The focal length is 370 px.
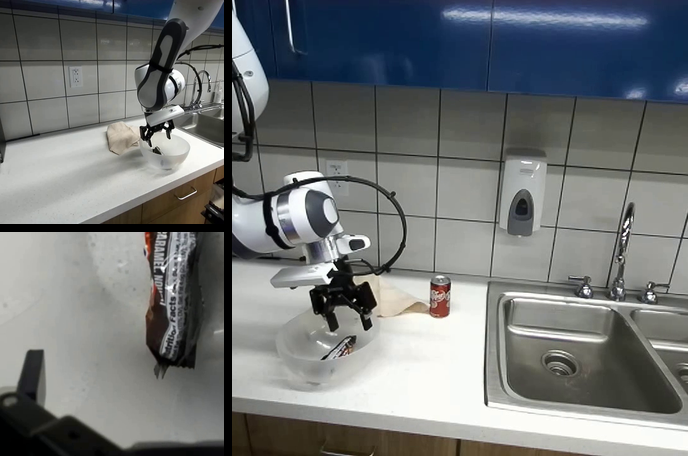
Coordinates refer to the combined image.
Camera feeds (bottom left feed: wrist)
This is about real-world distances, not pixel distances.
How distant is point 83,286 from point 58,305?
0.024 m

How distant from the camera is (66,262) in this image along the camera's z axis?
0.671 feet

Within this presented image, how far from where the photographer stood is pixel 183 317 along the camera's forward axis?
0.599ft

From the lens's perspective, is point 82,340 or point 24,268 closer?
point 24,268

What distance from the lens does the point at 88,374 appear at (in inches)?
7.86

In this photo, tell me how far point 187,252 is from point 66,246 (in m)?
0.068

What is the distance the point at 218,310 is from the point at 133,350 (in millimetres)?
51

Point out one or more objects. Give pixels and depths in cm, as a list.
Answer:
- candy bar (174,252): 17.4 cm

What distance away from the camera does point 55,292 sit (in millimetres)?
198

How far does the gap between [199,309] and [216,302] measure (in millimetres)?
23

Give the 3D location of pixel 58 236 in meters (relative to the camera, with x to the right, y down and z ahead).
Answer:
(-0.029, -0.058, 0.196)

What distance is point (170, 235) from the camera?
172mm

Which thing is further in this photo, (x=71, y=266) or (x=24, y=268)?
(x=71, y=266)

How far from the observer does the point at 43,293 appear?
19.2cm

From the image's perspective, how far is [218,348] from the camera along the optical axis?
0.710 feet

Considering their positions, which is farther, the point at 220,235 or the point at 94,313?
the point at 94,313

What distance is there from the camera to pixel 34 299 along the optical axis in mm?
187

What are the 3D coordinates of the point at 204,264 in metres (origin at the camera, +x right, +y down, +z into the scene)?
(0.049, -0.043, 0.203)
